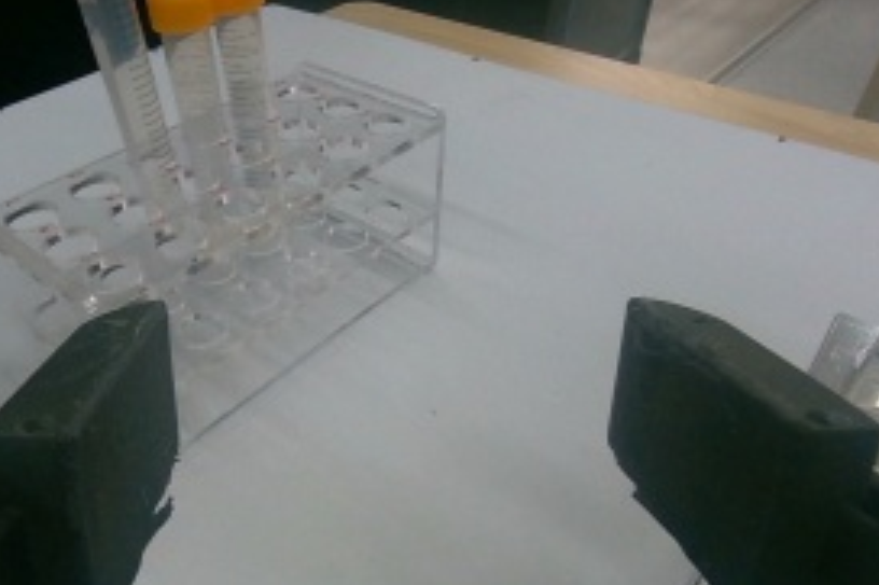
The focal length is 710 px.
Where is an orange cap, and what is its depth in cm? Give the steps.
Location: (172, 8)
Edges: (150, 8), (211, 8)
Size in the image = 211 - 150 = 61 px
Real size ≈ 2.0 cm
Distance = focal length · real size / size in the image = 710 · 2.0 / 61 = 23.3 cm
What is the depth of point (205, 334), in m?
0.233
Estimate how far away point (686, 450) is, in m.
0.086
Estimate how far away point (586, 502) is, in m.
0.223
